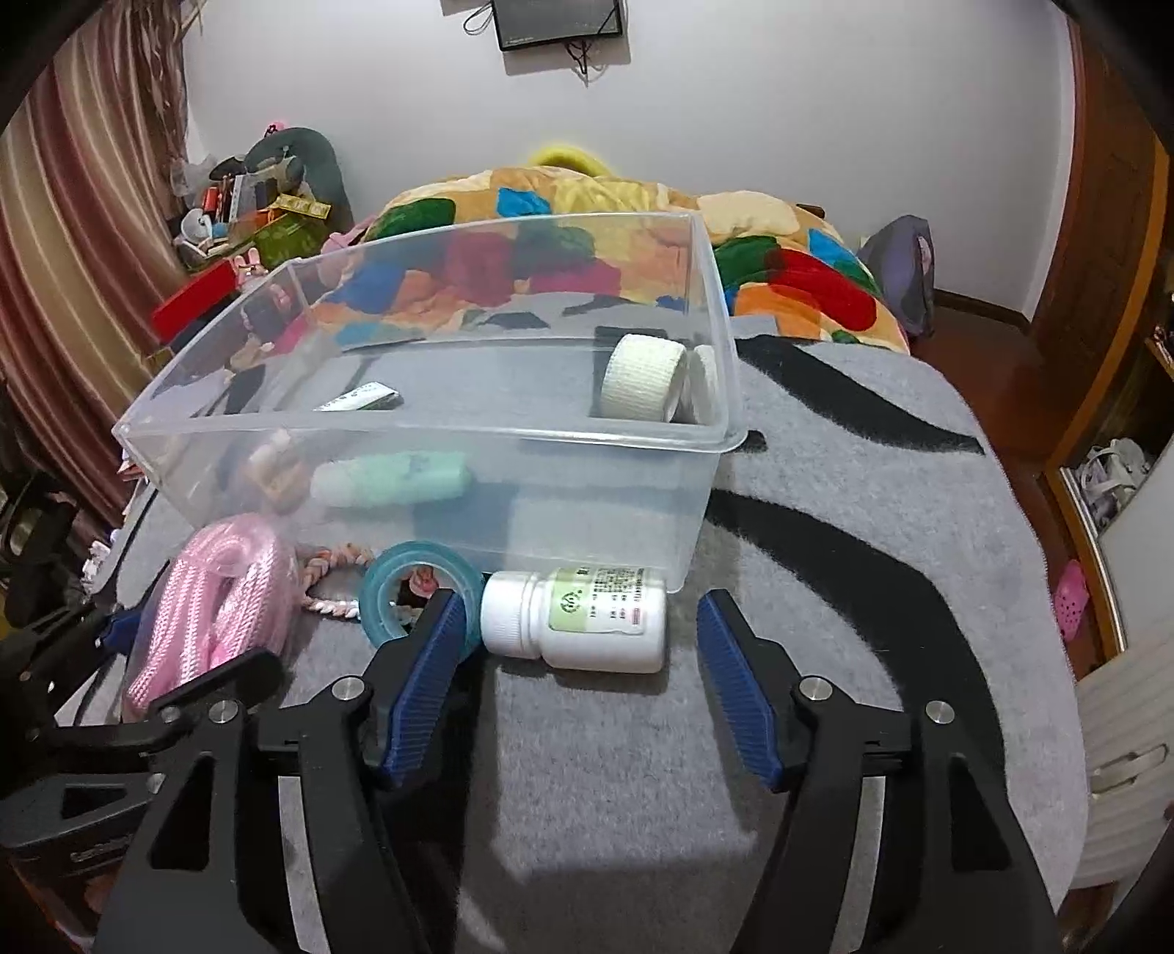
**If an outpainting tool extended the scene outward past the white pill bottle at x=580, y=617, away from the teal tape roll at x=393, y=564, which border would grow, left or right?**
right

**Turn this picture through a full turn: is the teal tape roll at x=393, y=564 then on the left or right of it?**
left

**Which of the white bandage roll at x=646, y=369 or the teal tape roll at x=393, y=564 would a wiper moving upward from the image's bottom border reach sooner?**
the teal tape roll

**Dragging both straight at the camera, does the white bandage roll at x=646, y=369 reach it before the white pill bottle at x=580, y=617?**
no

